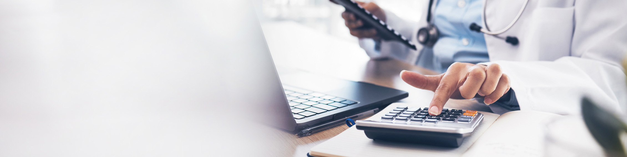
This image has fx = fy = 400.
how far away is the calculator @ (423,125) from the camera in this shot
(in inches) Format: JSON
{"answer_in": 17.9}

